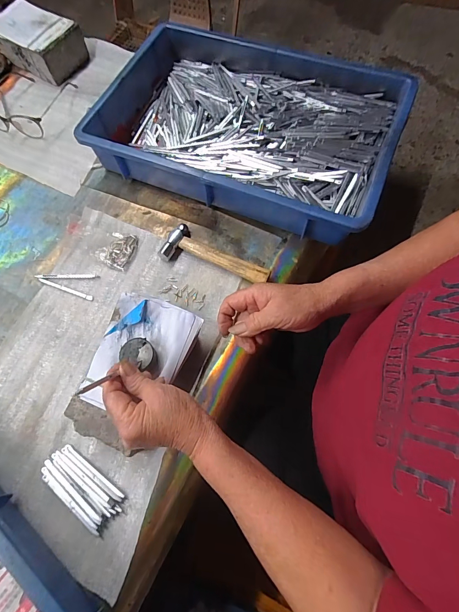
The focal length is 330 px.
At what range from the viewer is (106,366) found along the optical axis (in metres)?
0.369

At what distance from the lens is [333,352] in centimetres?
40.7

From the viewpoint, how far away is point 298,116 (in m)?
0.498

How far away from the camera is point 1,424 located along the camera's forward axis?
0.372 metres

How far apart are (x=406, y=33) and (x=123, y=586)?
1.841 metres

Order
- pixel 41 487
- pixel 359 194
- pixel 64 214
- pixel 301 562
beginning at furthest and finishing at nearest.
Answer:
pixel 64 214 → pixel 359 194 → pixel 41 487 → pixel 301 562

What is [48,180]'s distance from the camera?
51.4 centimetres

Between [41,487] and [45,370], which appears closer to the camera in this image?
[41,487]

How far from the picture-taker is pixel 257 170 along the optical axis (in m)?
0.473

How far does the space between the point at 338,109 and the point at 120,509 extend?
601 mm

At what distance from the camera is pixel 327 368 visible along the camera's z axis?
15.81 inches

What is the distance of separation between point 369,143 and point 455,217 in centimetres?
19.8

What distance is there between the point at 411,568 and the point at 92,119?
23.64 inches

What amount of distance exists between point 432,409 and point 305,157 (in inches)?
14.74

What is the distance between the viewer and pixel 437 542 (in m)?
0.199

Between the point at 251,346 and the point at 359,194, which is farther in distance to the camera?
the point at 359,194

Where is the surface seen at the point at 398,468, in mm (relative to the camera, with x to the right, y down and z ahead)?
(116, 112, 235)

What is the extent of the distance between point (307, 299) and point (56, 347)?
32.2 centimetres

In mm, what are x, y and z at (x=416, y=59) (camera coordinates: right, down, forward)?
(699, -930, 1260)

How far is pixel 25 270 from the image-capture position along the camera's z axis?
0.459 m

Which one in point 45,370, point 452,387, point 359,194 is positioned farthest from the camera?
point 359,194

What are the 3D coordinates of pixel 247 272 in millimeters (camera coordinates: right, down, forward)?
(24, -46, 444)
